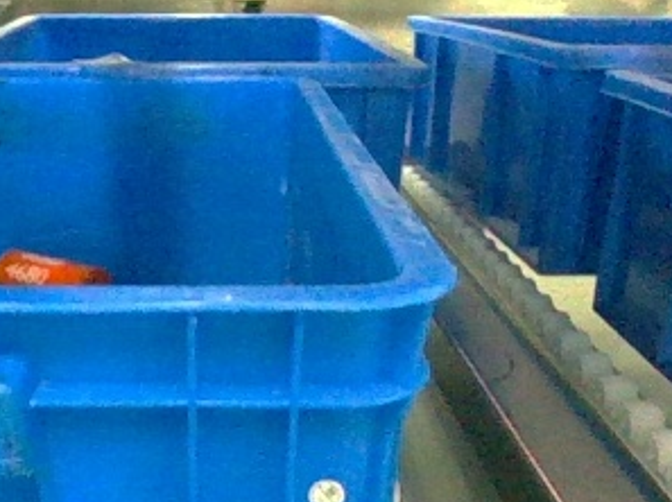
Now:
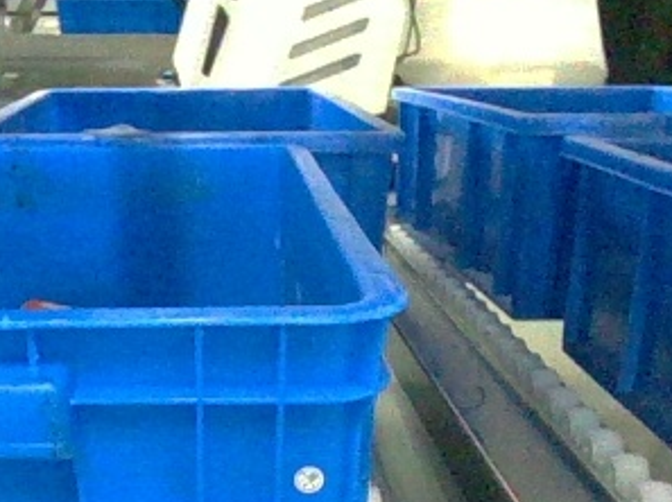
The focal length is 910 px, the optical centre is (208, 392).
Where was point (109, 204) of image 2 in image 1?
[97, 144]
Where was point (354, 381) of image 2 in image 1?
[385, 379]
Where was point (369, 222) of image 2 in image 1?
[389, 168]
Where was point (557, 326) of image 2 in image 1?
[589, 282]
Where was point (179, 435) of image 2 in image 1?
[168, 443]
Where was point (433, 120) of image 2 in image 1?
[453, 52]
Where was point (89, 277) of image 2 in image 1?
[75, 224]
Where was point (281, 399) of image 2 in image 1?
[295, 402]
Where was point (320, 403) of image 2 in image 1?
[343, 407]
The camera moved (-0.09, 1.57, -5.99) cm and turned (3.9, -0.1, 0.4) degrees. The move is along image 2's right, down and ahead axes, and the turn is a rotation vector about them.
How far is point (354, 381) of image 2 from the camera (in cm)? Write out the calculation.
In image 1: (385, 379)
Lens distortion: small
Corrected for the turn = (385, 379) rotated by (-3.9, 0.1, -0.4) degrees = (387, 440)
Shift in y = 440 − 381 = 59 px
Pixels from centre = 440 − 392 = 48 px
Depth = (focal length × move down − pixels from centre × move ahead) ÷ shift = (910 × 1.57 − 48 × (-5.99)) ÷ 59 = (1428.7 − (-287.52)) ÷ 59 = 1716.22 ÷ 59 = 29.1 cm
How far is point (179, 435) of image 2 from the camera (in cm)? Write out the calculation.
In image 1: (168, 443)
Lens distortion: small
Corrected for the turn = (168, 443) rotated by (-3.9, 0.1, -0.4) degrees = (170, 506)
Shift in y = 506 − 435 = 71 px
Pixels from centre = 506 − 392 = 114 px
Depth = (focal length × move down − pixels from centre × move ahead) ÷ shift = (910 × 1.57 − 114 × (-5.99)) ÷ 71 = (1428.7 − (-682.86)) ÷ 71 = 2111.56 ÷ 71 = 29.7 cm
